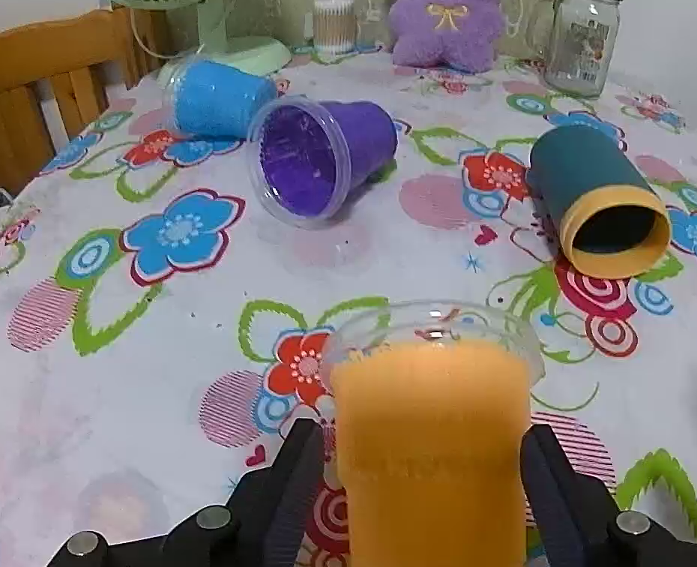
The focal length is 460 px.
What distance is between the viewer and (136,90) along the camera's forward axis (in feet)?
1.697

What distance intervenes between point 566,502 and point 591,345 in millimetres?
154

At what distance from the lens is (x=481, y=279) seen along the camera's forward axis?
244mm

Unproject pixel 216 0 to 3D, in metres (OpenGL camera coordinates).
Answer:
(-0.172, 0.341, -0.469)

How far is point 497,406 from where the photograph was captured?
11.8 centimetres

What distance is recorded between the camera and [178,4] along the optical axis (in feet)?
1.340

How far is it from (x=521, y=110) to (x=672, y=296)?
26.3 centimetres

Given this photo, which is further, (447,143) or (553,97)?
(553,97)

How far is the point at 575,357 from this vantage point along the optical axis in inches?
8.01

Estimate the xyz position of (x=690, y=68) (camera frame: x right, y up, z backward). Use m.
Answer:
(0.506, 0.347, -0.507)

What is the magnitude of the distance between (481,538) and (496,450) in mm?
26

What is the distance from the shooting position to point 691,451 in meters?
0.158

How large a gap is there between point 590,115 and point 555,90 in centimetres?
6.6

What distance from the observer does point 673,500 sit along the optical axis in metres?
0.144

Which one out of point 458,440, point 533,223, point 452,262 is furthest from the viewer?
point 533,223

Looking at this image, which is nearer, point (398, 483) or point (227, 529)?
point (227, 529)

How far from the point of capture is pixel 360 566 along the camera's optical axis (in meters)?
0.117

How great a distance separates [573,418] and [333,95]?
38.1cm

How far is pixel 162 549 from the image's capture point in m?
0.075

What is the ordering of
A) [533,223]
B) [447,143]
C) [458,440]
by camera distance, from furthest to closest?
[447,143] → [533,223] → [458,440]

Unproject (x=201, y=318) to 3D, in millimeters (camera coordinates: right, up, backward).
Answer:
(-78, -17, -234)

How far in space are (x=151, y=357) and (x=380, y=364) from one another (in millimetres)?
142

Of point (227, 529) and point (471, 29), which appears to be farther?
point (471, 29)
